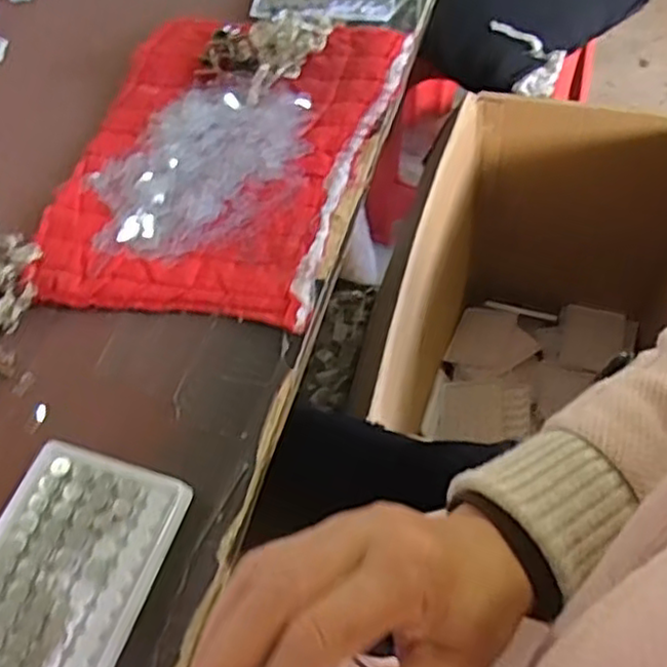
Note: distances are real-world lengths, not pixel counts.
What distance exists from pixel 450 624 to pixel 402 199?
43.01 inches

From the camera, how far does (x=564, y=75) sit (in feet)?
3.327

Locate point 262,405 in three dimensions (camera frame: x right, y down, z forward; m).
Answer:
(-0.045, 0.046, 0.455)

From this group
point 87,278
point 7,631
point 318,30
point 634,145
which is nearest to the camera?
point 7,631

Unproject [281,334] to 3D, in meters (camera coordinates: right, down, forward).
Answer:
(-0.034, 0.000, 0.476)

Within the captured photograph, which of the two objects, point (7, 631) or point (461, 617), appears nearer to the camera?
point (461, 617)

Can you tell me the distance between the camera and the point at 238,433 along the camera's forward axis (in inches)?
17.57

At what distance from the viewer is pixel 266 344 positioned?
0.476 m

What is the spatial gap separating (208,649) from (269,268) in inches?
12.01

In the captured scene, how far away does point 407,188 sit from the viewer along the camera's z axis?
1.278 m

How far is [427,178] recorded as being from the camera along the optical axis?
0.967m

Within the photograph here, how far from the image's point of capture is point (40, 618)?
15.17 inches

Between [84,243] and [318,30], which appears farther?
[318,30]

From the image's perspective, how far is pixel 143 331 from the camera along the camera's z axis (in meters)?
0.494

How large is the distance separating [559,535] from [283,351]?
22.9cm

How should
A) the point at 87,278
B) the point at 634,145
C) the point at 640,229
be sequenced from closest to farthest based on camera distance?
1. the point at 87,278
2. the point at 634,145
3. the point at 640,229

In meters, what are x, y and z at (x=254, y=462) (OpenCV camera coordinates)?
(-0.047, 0.078, 0.436)

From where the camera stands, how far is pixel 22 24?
2.280 ft

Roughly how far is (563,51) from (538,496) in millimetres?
778

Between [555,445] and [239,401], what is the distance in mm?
208

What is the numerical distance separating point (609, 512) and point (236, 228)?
13.00 inches

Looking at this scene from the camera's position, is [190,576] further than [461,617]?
Yes

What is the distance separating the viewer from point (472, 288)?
1.190m
